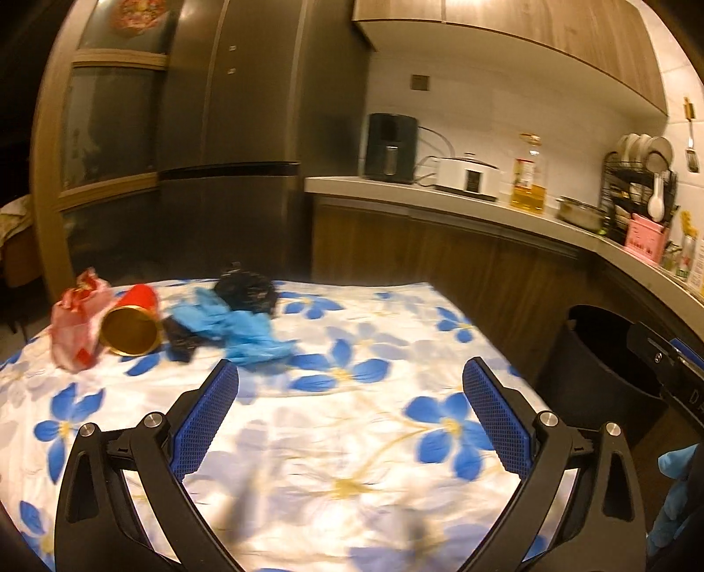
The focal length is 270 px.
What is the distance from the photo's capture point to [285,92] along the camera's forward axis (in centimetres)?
61.4

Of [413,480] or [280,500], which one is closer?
[280,500]

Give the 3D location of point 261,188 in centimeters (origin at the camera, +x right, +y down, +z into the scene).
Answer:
(-27.2, -30.5, 75.8)

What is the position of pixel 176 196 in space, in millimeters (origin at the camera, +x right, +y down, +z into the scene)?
(-700, -369, 889)

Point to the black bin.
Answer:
(603, 365)

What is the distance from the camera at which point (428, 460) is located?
174 mm

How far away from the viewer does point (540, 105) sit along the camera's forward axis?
2.825 feet

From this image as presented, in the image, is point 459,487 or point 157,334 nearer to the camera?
point 459,487

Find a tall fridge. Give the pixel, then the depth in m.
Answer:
(229, 141), 0.723 m

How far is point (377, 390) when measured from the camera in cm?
24.2

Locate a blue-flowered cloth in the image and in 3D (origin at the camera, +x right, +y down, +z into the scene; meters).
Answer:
(352, 423), at (0.002, 0.111, 0.205)

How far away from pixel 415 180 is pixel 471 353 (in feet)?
3.374

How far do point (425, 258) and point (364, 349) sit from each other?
0.582 metres

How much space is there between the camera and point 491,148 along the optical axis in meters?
1.045

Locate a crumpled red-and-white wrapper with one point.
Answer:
(75,326)

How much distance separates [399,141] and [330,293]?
0.833m

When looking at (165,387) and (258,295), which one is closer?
(165,387)

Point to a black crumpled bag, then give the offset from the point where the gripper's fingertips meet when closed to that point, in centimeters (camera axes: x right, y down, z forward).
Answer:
(247, 293), offset (-12.2, -2.9, 17.6)

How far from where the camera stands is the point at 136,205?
898 millimetres

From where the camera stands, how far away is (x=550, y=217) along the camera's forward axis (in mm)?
805

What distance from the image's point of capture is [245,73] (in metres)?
0.613

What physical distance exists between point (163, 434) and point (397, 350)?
27.9 cm
